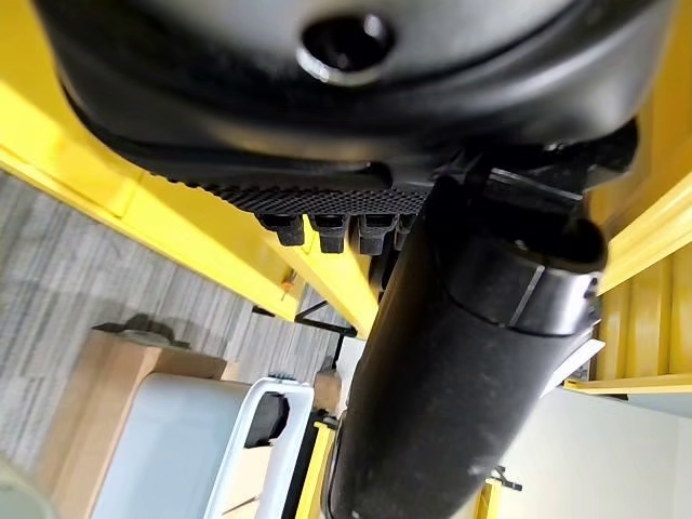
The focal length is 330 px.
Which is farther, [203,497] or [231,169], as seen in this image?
[203,497]

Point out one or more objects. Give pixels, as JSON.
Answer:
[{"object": "grey plastic box", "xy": [174, 455]}]

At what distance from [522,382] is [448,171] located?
0.149 ft

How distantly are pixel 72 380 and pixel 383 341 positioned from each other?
41.82 inches

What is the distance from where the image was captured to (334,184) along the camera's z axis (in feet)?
0.24

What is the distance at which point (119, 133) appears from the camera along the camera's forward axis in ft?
0.20

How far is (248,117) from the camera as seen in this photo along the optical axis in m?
0.06

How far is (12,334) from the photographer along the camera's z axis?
2.256 ft

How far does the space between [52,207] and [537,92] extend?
0.98m

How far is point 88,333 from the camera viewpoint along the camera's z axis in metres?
0.84

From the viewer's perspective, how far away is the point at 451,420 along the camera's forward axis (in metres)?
0.07

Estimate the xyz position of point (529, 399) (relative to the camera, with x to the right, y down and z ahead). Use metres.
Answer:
(0.035, 0.027, 0.070)

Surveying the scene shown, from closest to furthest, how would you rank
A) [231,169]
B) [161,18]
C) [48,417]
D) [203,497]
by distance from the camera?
[161,18] → [231,169] → [203,497] → [48,417]

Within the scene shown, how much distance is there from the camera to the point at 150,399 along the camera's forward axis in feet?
2.43

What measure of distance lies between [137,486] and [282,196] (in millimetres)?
871

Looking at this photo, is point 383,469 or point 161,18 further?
point 383,469

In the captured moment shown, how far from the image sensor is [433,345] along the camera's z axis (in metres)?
0.07

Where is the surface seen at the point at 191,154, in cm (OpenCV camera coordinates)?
(-3.4, -2.3, 6.5)
